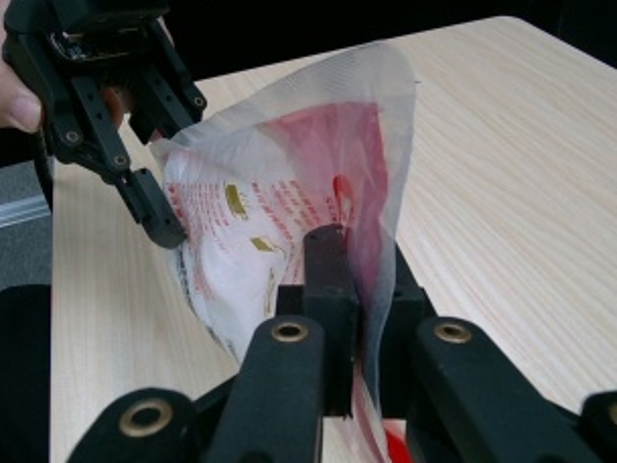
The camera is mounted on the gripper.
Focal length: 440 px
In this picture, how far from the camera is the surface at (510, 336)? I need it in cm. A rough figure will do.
around 27 cm
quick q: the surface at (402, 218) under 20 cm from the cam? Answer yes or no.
no
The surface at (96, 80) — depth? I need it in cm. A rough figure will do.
around 22 cm
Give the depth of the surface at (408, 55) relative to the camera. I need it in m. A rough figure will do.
around 0.53 m
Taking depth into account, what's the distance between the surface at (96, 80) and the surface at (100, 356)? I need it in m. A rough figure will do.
around 0.17 m
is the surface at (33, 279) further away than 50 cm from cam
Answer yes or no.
yes
